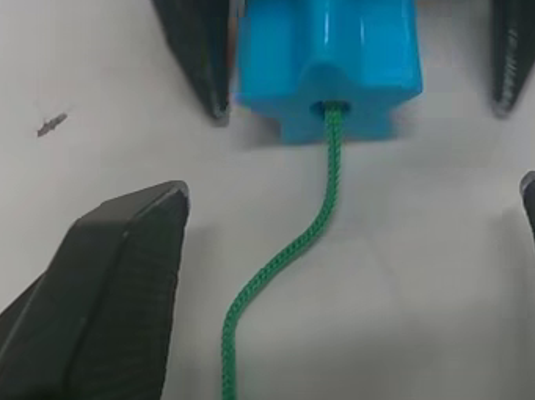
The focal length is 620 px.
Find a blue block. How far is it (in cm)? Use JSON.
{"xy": [331, 55], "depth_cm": 10.1}
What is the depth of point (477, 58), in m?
0.129
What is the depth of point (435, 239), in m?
0.114
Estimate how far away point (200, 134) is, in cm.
13.0
